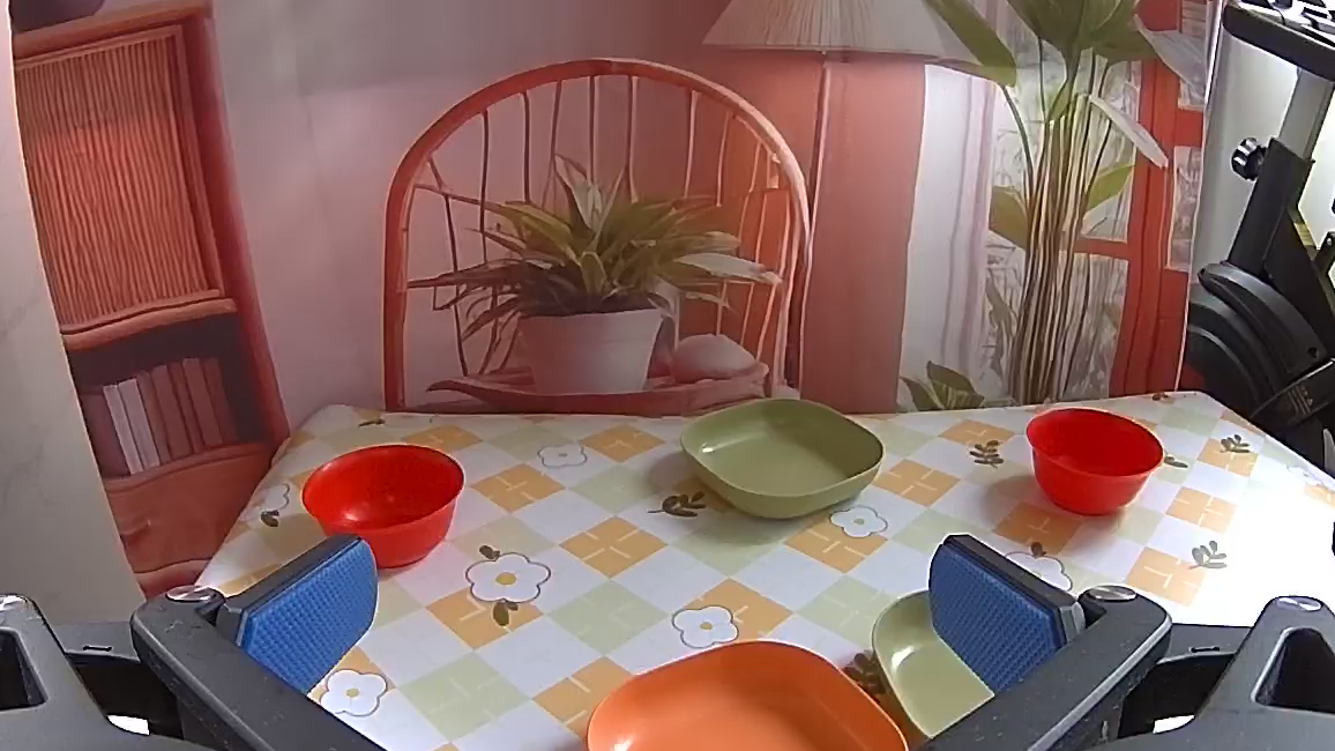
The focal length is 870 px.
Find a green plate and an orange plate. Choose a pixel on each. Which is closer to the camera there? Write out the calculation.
Green plate: at (783, 461), depth ≈ 70.9 cm
Orange plate: at (745, 711), depth ≈ 44.8 cm
Depths: 44.8 < 70.9
Answer: orange plate
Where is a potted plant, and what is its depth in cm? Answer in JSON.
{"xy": [591, 273], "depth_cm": 83.2}
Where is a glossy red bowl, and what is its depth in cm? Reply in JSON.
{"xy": [392, 497], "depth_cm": 62.8}
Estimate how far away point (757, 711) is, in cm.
44.8
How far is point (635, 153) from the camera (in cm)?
78.0
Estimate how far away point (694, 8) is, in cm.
72.7
